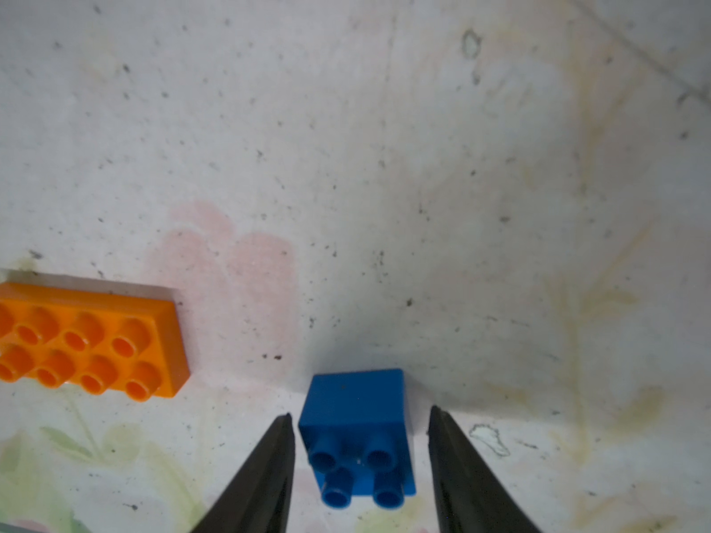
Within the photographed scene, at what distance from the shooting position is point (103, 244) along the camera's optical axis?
3.76 inches

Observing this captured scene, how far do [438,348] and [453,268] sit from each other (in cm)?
2.6

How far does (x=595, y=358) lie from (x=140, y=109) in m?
0.145

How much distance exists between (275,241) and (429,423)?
0.078 meters

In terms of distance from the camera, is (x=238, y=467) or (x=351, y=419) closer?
(x=351, y=419)

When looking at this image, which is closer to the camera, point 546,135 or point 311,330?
point 546,135

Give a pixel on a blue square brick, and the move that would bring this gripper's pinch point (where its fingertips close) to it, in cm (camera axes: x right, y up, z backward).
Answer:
(357, 434), offset (-0.1, 0.5, 1.1)

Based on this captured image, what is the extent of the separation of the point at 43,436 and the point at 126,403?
5.7 cm

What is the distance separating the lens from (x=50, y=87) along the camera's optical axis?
3.09 inches

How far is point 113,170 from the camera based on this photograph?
86 mm

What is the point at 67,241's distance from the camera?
0.097 m

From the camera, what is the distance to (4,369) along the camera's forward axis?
105mm

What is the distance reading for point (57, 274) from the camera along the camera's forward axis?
103 millimetres

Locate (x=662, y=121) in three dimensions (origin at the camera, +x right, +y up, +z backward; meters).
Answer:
(0.069, 0.030, -0.065)

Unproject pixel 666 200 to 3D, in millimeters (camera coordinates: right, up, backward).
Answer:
(76, 15, -71)

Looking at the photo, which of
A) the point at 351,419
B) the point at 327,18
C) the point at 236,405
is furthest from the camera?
the point at 236,405

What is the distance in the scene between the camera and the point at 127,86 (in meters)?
0.076

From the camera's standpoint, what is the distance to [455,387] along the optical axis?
0.332 feet
